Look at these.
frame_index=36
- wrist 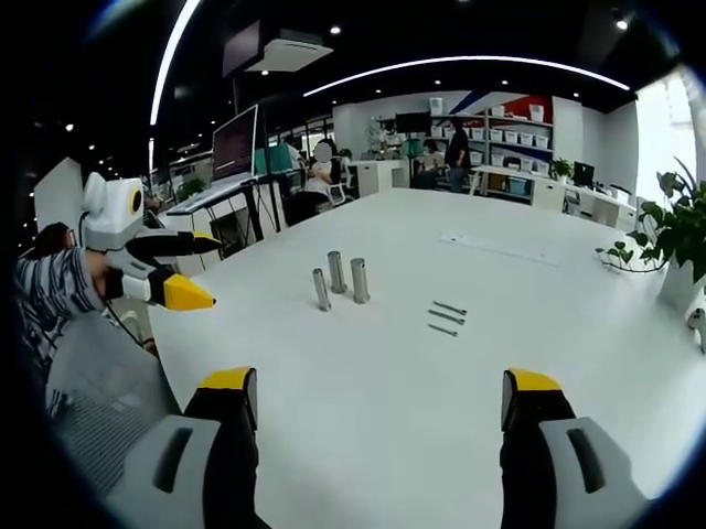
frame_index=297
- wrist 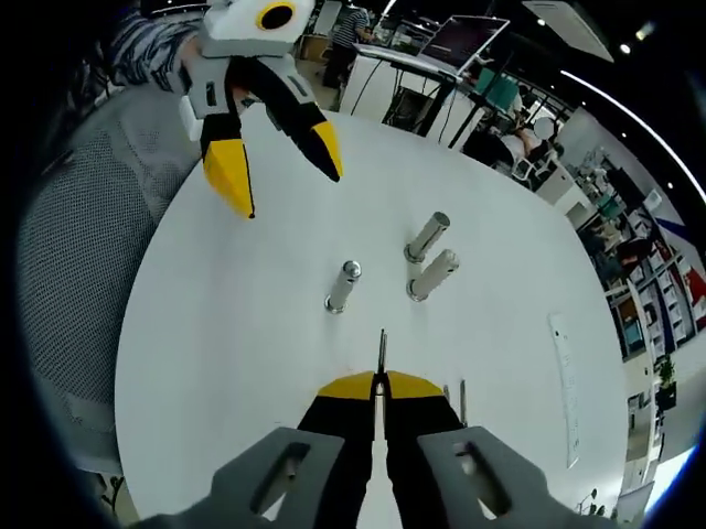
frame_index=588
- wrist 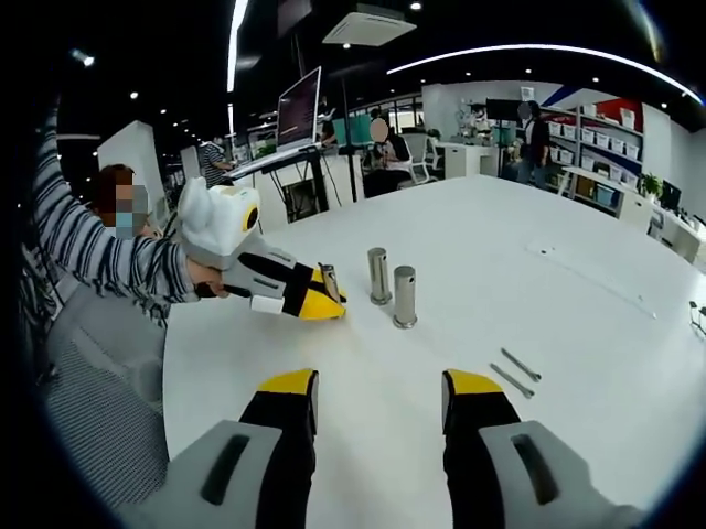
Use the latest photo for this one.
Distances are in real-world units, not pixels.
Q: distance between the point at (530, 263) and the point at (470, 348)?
21.2 cm
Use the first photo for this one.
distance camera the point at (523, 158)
It's about 371.0 cm away.
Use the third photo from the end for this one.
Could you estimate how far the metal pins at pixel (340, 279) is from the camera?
Maybe 35.9 cm.
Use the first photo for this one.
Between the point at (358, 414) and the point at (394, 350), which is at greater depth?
The point at (394, 350) is the farther one.
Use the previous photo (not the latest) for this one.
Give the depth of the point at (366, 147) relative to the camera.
I'd estimate 36.9 cm.
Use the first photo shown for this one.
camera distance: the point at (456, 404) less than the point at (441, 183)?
yes
